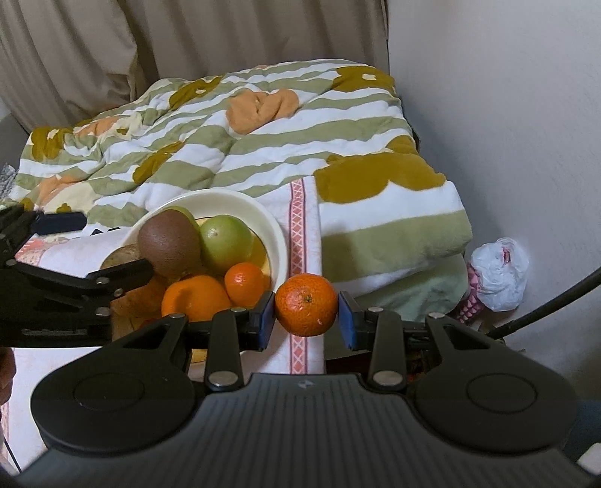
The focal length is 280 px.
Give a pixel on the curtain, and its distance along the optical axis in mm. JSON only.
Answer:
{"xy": [225, 33], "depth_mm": 1001}

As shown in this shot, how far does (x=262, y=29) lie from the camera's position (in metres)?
1.002

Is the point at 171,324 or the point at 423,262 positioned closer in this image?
the point at 171,324

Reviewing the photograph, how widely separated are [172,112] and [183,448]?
112.8 cm

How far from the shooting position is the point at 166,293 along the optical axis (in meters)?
0.206

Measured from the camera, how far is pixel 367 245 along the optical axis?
0.406 meters

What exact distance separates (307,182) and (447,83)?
1.973ft

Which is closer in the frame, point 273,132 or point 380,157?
point 380,157

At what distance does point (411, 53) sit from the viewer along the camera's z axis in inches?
30.72

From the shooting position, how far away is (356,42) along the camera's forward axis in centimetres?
108.0

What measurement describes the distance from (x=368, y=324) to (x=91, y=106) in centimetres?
160.7

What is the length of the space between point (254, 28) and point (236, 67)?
22.6 centimetres

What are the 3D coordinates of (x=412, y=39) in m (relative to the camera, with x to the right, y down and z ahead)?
(0.367, -0.649, 0.732)

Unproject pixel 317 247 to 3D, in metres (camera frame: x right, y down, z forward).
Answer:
(0.012, 0.015, 0.265)

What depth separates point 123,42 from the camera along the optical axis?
0.819 m

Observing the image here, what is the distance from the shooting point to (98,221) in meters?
0.608

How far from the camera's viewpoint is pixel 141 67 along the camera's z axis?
39.02 inches

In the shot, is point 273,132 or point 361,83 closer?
point 273,132
